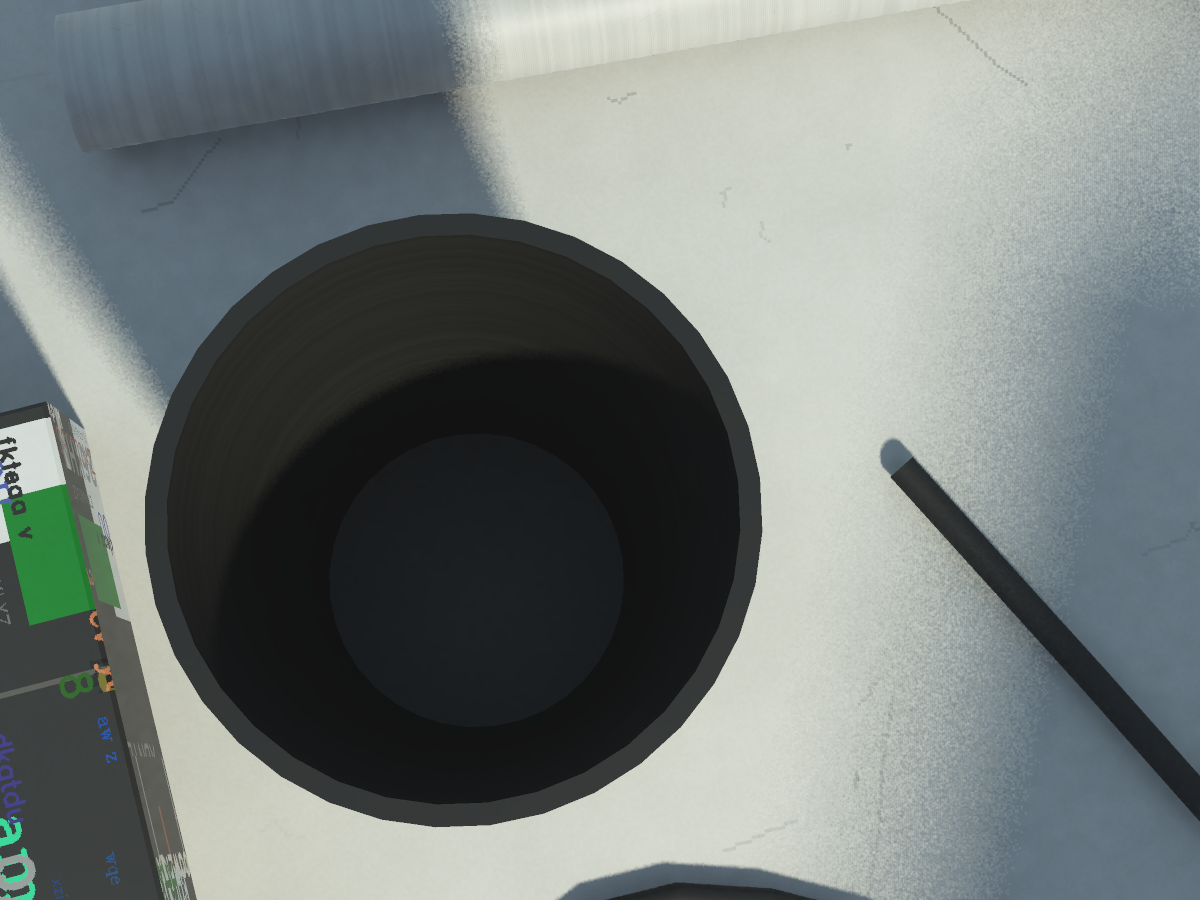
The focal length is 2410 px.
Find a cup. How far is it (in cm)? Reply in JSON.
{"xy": [453, 520], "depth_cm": 42.9}
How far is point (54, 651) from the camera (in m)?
0.393
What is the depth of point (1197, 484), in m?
0.437
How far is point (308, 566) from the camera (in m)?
0.410
